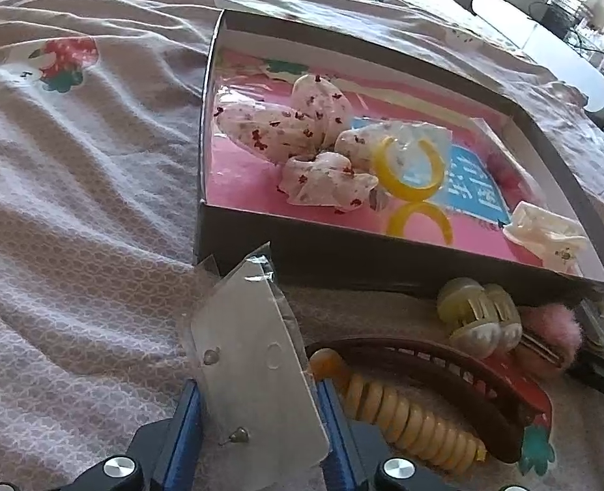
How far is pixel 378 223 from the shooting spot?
0.612 ft

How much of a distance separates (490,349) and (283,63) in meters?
0.263

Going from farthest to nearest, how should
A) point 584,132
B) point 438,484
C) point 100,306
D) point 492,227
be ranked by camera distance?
point 584,132, point 492,227, point 100,306, point 438,484

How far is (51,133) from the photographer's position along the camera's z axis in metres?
0.176

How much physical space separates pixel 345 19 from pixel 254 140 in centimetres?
37.8

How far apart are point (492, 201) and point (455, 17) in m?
0.829

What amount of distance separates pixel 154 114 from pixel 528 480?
27.2 centimetres

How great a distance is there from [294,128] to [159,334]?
0.122 metres

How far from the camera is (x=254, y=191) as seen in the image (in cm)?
19.5

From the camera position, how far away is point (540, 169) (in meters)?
0.330

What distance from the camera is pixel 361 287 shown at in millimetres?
172

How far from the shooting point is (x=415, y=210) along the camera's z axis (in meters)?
0.194

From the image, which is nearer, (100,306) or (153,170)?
(100,306)

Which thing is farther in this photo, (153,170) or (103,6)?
(103,6)

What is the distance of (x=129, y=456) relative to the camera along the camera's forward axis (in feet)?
0.235

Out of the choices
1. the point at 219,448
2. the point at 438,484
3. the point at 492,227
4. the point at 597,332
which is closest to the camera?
the point at 438,484

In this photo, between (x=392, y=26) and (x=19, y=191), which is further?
(x=392, y=26)

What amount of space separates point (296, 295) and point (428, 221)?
0.081 metres

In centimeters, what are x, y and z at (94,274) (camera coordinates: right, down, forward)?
(-7.6, 0.9, 13.4)

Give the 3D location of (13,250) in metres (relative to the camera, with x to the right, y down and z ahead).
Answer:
(-0.112, -0.002, 0.128)

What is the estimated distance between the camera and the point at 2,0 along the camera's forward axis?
0.996 feet

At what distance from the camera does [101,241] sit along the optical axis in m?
0.143

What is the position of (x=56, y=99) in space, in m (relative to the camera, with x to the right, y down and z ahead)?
(-0.145, -0.095, 0.201)
